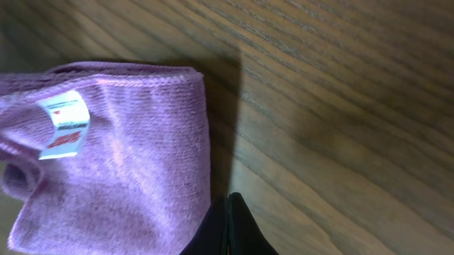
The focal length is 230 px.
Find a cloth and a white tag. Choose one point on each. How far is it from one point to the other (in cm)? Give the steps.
Cloth: at (115, 199), depth: about 14.8 cm
White tag: at (65, 106), depth: about 12.8 cm
Difference across the image: about 6.2 cm
Depth difference = 14.8 - 12.8 = 2.0 cm
Distance = sqrt(difference across the image^2 + depth difference^2) = sqrt(6.2^2 + 2.0^2) = 6.5 cm
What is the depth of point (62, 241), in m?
0.145
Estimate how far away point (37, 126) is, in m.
0.136
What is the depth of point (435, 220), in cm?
12.0
